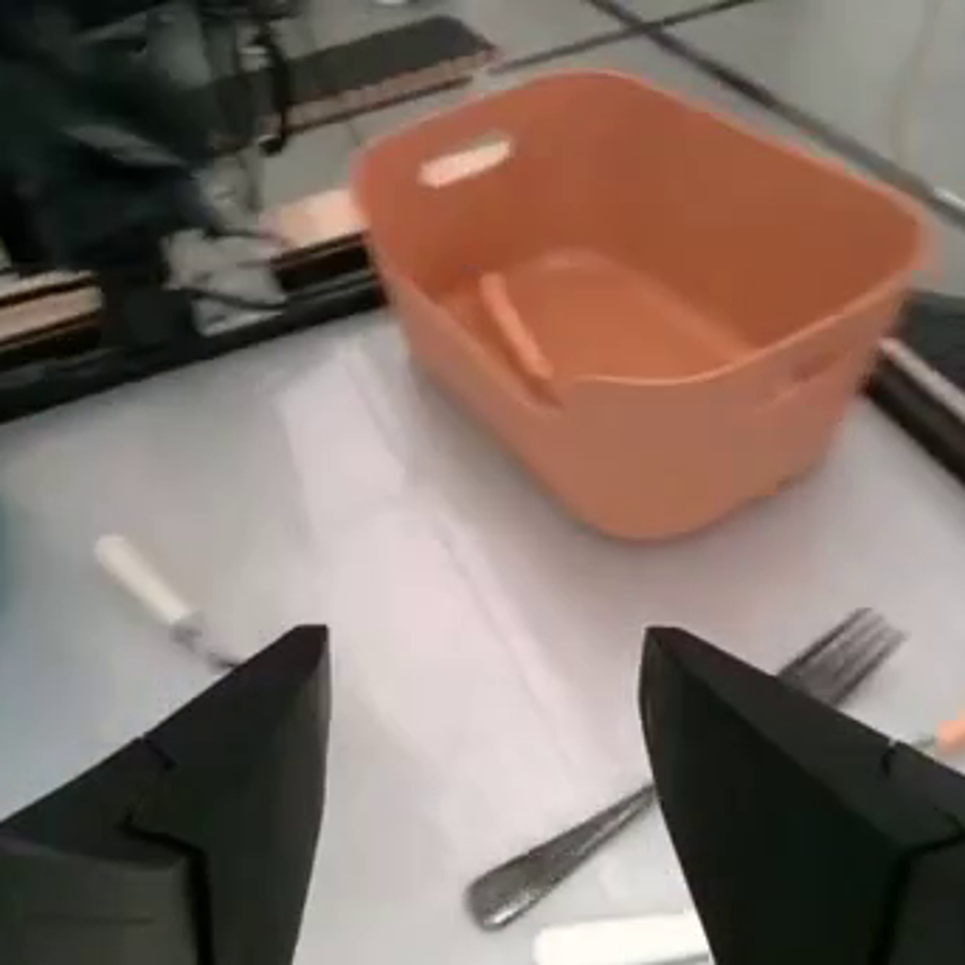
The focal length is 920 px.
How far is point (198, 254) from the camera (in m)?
0.626
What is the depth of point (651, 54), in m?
2.761
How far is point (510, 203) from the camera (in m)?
0.573
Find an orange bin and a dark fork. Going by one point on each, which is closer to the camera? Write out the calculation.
Orange bin: at (648, 268), depth ≈ 58.1 cm
Dark fork: at (828, 670), depth ≈ 37.5 cm
Depths: 37.5 < 58.1
Closer to the camera: dark fork
